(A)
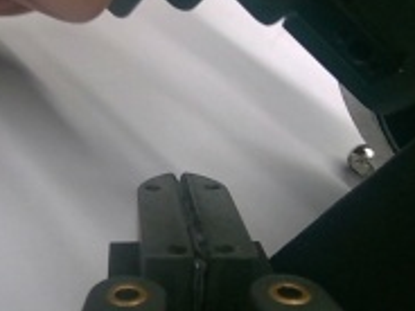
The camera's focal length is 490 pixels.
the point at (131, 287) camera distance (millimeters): 69
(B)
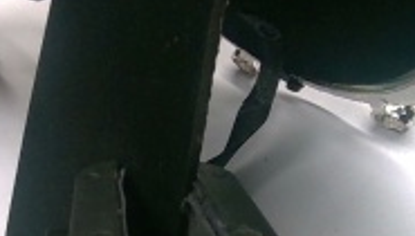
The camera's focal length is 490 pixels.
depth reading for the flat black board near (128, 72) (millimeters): 101
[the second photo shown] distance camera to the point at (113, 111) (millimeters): 104
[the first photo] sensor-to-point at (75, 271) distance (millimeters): 130
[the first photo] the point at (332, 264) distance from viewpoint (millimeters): 94
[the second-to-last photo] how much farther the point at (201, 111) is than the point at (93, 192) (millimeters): 38
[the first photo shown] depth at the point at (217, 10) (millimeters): 238
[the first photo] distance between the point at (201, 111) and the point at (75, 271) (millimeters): 82
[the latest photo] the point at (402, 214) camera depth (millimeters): 149
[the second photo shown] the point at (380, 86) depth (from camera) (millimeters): 133
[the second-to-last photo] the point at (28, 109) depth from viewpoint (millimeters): 165
